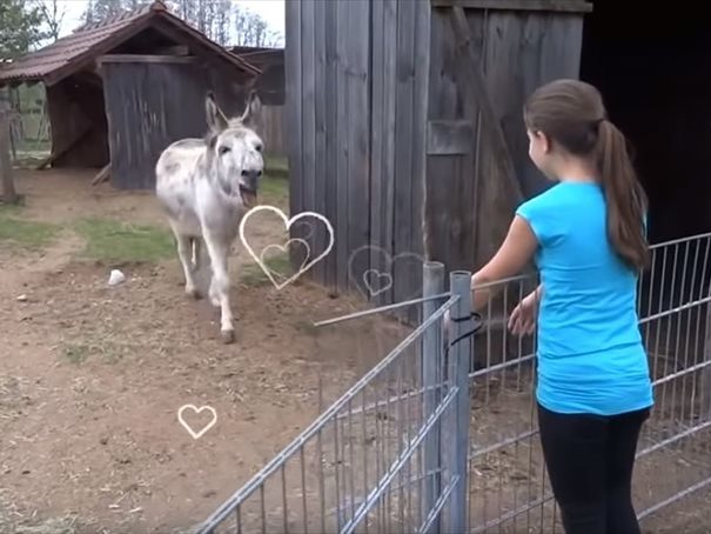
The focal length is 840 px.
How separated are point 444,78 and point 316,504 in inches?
105

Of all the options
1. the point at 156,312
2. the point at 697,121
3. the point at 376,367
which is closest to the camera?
the point at 376,367

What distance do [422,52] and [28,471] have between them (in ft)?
10.6

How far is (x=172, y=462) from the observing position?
13.6 ft

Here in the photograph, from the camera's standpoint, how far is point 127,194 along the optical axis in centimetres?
1162

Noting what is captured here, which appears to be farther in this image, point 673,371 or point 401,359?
point 673,371

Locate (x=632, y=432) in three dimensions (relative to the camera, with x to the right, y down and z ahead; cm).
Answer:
(78, 46, 237)

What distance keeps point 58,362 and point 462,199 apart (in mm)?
2805

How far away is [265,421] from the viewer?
4630mm

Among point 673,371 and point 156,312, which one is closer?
point 673,371

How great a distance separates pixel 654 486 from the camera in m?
3.84

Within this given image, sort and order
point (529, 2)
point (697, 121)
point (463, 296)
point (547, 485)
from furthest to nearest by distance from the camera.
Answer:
point (697, 121), point (529, 2), point (547, 485), point (463, 296)

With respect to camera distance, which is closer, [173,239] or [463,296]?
[463,296]

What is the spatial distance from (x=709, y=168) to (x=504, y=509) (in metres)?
6.26

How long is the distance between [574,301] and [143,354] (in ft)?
12.8

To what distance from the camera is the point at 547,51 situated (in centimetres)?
522

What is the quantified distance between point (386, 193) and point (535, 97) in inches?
148

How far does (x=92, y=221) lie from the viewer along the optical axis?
994 cm

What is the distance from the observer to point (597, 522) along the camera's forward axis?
2.43m

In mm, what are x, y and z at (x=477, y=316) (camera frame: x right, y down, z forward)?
(354, 145, 2439)

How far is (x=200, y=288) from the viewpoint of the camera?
6.78 m

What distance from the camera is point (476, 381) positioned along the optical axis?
4159 mm

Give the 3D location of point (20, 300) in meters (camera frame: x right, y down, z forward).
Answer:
(-2.69, 0.27, 6.77)
